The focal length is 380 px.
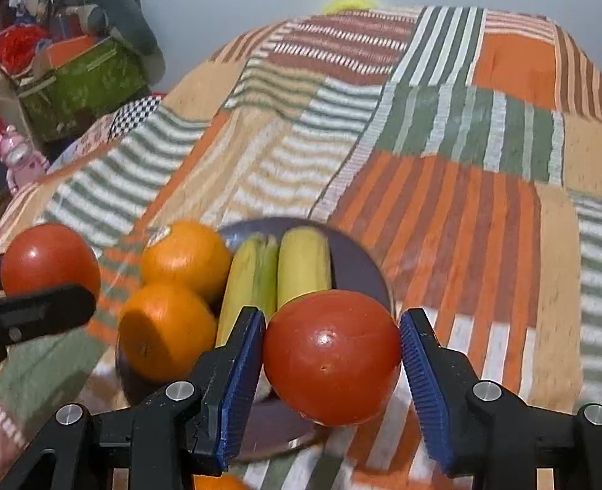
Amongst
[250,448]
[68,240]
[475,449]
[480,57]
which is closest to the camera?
[475,449]

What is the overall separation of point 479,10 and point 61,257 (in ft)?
2.190

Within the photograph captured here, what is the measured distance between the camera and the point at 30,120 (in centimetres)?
130.8

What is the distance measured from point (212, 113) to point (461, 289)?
1.220 ft

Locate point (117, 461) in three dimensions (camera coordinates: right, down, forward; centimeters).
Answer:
(-4.0, 4.6, 6.5)

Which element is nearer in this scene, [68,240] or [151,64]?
[68,240]

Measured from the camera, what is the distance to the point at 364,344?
4.08 inches

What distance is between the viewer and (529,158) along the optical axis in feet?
1.063

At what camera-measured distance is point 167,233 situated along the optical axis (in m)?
0.254

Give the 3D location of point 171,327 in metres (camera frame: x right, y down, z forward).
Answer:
(-0.073, 0.046, 0.202)

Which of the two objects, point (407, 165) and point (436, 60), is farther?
point (436, 60)

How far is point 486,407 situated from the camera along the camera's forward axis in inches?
2.65

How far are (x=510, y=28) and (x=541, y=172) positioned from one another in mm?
309

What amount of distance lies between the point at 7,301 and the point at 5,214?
14.86 inches

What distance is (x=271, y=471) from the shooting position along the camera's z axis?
0.582 ft

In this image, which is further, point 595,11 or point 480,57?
point 595,11

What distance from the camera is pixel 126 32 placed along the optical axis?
4.161ft

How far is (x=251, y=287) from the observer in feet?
0.765

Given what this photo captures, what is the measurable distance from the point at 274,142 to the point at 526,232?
261mm

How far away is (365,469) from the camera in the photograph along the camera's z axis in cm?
17.0

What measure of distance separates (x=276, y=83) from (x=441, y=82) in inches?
8.06

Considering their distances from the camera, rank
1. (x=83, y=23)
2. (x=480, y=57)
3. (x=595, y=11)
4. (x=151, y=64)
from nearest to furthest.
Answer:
1. (x=480, y=57)
2. (x=595, y=11)
3. (x=83, y=23)
4. (x=151, y=64)

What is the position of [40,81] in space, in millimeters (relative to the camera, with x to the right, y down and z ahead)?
(-1047, -622, 1147)
